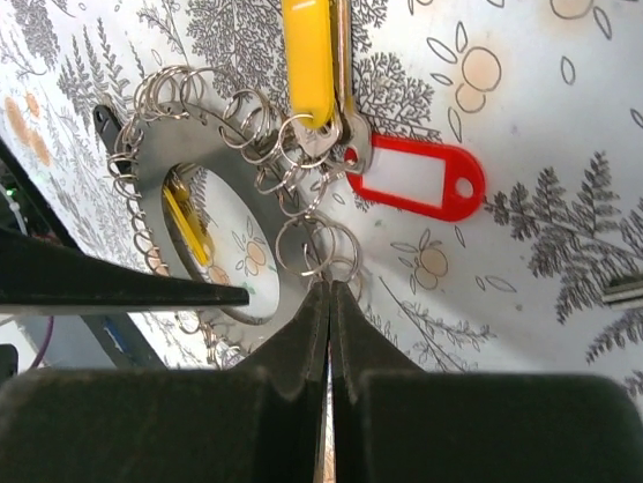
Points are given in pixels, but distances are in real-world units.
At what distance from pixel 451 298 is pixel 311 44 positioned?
0.298 ft

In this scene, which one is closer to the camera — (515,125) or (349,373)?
(349,373)

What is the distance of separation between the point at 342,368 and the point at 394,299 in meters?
0.088

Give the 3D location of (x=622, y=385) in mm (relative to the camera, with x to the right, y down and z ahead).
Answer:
(80, 38, 118)

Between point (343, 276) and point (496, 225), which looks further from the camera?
point (343, 276)

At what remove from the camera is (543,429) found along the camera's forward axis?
31mm

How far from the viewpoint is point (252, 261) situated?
0.714ft

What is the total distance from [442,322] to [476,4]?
0.096 metres

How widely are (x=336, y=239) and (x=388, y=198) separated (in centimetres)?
3.4

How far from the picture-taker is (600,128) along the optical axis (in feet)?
0.324

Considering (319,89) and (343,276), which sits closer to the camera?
(319,89)

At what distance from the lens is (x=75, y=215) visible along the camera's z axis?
1.212 ft

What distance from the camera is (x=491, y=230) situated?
0.416ft

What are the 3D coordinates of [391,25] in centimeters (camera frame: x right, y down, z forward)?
(1.9, -5.9, 12.3)

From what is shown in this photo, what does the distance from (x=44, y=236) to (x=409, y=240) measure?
1.346ft

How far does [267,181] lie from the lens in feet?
0.573

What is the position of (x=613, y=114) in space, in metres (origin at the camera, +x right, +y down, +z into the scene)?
(0.064, -0.028, 0.096)

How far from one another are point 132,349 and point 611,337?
39.2cm

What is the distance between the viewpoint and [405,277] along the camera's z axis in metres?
0.156

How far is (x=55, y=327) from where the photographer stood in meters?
0.611

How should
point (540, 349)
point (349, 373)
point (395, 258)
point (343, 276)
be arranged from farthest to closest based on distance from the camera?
point (343, 276) > point (395, 258) > point (540, 349) > point (349, 373)

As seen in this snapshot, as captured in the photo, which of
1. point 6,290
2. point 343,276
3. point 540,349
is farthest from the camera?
point 343,276

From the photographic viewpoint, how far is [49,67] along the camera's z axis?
0.292m
